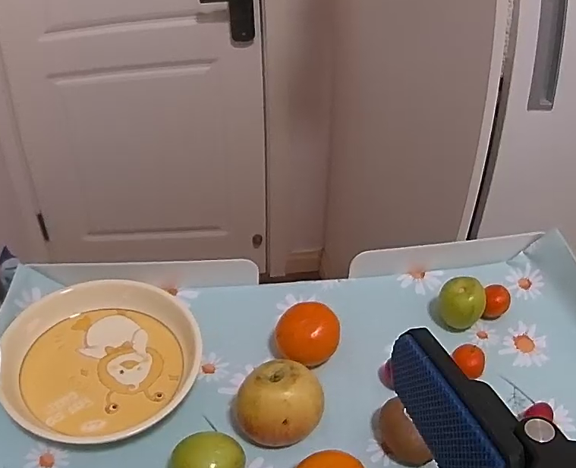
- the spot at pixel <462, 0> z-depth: 51 cm
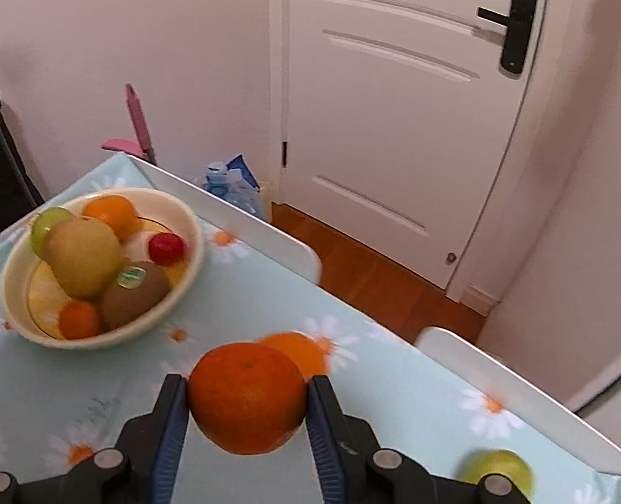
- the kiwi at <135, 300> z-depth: 26 cm
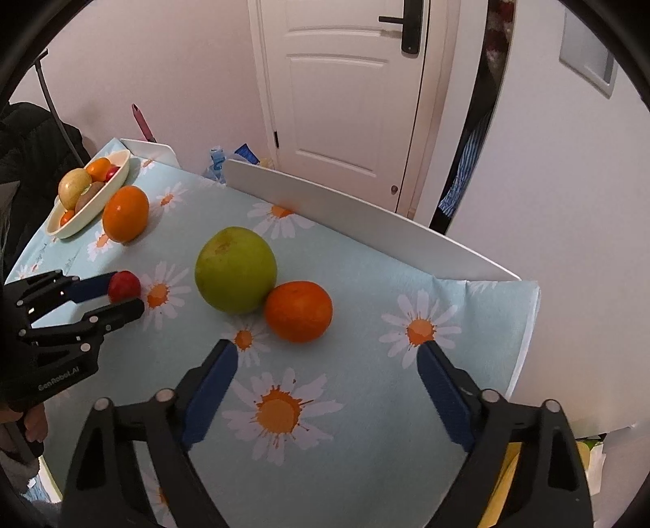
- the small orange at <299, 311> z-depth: 13 cm
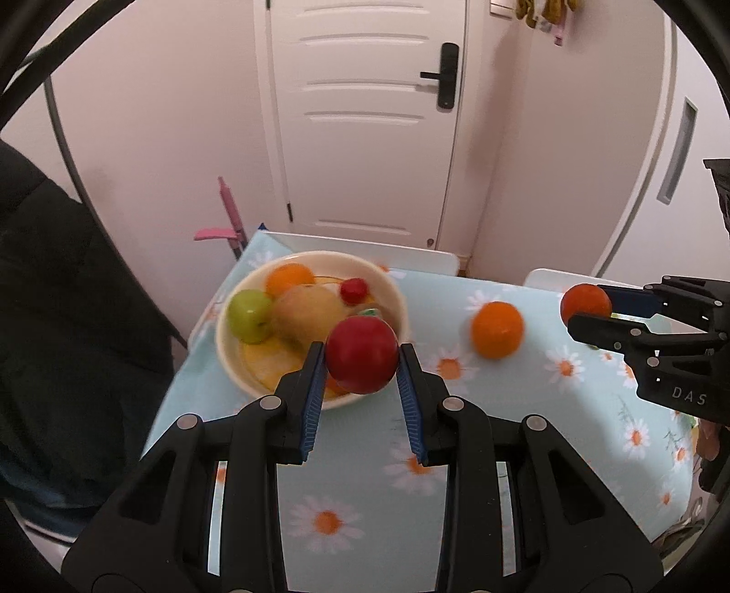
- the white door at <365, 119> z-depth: 100 cm
